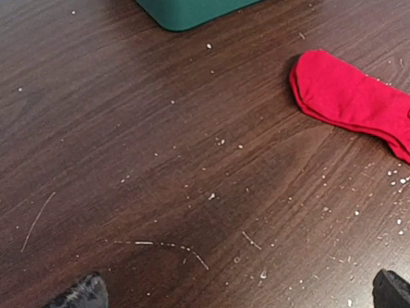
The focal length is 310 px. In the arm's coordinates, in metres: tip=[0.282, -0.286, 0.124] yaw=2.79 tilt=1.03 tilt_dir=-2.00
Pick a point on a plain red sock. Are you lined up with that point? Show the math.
Plain red sock: at (385, 116)
Where the gripper would land if lowered vertically: (221, 305)
Error right in the picture ≈ 0.148 m
Error up in the picture ≈ 0.157 m
Picture right, in the arm's axes = (cos(yaw), sin(yaw)) = (cos(2.79), sin(2.79)) = (-0.939, 0.344)
Picture up, in the arm's axes = (-sin(yaw), cos(yaw)) = (-0.344, -0.939)
Move = error right × picture right + error up × picture up = 0.148 × (-0.939, 0.344) + 0.157 × (-0.344, -0.939) = (-0.193, -0.097) m
New position = tip + move = (0.282, -0.286) + (-0.193, -0.097) = (0.089, -0.383) m
Length of the move = √((-0.193)² + (-0.097)²) = 0.216 m
Lined up (within 0.02 m)? 0.216 ≥ 0.02, so no
